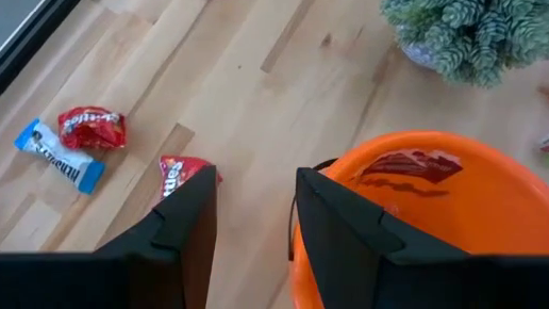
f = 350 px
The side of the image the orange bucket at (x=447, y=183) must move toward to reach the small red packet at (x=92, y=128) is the left.
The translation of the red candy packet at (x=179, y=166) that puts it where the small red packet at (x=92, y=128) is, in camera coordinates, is 8.4 cm left, 3.6 cm up and 0.4 cm forward.
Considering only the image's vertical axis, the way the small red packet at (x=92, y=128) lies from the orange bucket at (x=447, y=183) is up.
